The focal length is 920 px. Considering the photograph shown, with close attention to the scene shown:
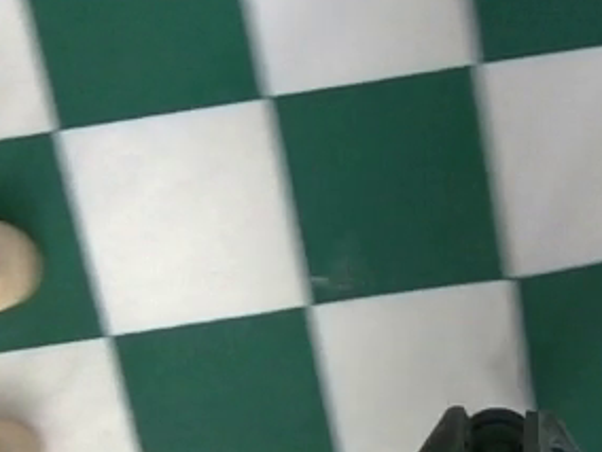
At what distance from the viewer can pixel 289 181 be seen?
0.546 ft

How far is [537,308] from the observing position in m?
0.161

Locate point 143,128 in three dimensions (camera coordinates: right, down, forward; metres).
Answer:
(-0.026, -0.016, 0.170)

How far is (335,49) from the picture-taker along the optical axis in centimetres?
16.2

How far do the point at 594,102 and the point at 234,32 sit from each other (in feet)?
0.205

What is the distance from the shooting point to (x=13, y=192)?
17.6 centimetres

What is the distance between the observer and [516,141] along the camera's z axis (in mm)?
158

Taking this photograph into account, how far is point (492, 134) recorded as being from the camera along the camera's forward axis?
15.9 centimetres

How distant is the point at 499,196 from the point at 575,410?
4.2cm

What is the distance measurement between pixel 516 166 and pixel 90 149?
7.4 centimetres

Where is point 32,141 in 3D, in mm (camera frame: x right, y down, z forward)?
(-45, -14, 174)

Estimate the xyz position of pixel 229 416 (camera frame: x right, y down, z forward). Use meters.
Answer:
(-0.013, 0.035, 0.174)

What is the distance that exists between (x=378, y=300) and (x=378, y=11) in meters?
0.050

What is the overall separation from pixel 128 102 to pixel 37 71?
0.052ft

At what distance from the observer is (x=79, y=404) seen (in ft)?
0.587

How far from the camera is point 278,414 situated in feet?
0.565

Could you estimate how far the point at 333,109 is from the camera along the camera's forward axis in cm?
16.3
